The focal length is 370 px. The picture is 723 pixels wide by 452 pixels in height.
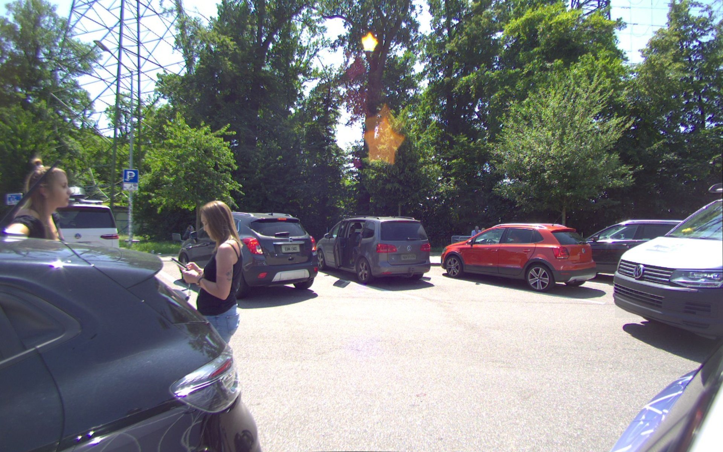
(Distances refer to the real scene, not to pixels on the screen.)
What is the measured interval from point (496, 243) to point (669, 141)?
63.6ft

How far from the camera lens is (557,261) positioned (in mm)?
8000

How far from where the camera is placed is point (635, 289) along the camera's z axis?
527cm

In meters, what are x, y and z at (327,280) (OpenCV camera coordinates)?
(-0.74, 1.42, 9.36)

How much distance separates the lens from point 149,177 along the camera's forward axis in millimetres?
29722

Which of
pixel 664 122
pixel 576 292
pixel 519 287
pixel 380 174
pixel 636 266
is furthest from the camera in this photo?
pixel 664 122

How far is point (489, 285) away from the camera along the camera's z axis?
893 centimetres

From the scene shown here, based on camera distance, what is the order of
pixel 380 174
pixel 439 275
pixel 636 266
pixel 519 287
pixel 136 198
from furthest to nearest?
pixel 136 198 > pixel 380 174 > pixel 439 275 > pixel 519 287 > pixel 636 266

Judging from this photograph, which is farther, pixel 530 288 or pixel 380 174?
pixel 380 174

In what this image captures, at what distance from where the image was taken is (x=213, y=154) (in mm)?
19563

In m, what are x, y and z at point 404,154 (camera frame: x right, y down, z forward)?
(2.39, -3.18, 18.49)

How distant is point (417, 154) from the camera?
17709 millimetres

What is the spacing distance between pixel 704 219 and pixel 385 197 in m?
14.2

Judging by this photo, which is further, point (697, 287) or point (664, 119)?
point (664, 119)

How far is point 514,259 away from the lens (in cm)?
883

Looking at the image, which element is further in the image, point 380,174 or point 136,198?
point 136,198

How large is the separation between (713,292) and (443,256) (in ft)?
22.2

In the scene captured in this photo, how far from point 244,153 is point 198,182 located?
353 inches

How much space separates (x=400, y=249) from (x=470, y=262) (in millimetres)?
2293

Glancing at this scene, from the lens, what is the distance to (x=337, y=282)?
29.8ft

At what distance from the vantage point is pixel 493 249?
30.4 feet

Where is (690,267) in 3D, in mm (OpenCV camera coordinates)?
(3952, 528, 4431)

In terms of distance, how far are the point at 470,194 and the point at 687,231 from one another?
2001cm
